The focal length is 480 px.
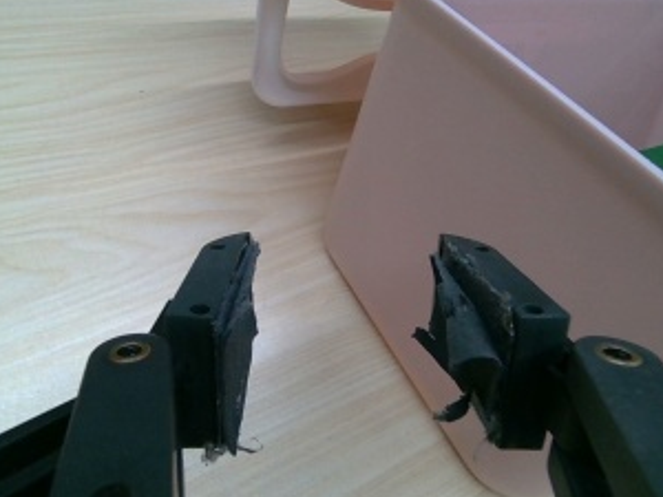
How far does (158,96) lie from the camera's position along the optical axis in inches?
11.17

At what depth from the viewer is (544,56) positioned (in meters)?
0.231

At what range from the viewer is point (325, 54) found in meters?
0.370

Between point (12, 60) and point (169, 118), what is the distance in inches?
4.00

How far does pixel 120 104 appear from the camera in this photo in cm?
27.0

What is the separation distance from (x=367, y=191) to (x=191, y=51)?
0.206m

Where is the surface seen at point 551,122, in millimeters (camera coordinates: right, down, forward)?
(52, -30, 117)

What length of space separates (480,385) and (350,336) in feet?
0.430

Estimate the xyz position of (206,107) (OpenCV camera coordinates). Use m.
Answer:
(-0.077, -0.087, 0.288)

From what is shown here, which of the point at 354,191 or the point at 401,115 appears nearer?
the point at 401,115

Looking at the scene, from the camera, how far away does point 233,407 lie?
8.1 centimetres

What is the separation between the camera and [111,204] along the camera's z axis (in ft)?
0.727

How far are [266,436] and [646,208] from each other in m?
0.135

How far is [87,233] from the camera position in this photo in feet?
0.682

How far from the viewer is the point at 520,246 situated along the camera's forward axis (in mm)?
136

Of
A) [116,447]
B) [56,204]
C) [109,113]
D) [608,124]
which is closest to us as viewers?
[116,447]

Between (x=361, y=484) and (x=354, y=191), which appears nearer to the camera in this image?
(x=361, y=484)

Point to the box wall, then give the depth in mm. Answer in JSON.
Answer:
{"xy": [500, 206], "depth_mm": 139}
